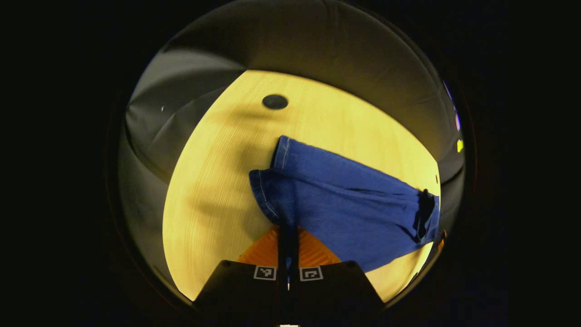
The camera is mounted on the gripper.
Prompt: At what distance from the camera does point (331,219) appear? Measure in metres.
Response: 0.173 metres

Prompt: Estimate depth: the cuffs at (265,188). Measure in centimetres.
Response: 17.8 centimetres

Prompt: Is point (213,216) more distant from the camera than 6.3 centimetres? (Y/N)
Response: Y

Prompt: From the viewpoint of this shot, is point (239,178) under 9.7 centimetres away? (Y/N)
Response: N

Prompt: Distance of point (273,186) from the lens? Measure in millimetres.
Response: 180 millimetres

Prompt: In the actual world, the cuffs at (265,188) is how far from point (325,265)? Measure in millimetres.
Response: 126 millimetres

